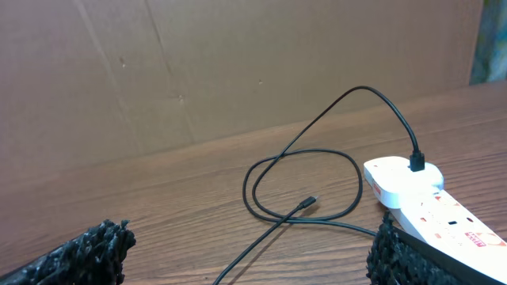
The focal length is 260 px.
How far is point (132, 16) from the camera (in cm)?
53.4
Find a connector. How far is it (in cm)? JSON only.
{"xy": [417, 155], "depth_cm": 28.1}
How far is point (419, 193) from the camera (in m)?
0.281
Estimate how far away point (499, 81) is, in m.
0.569
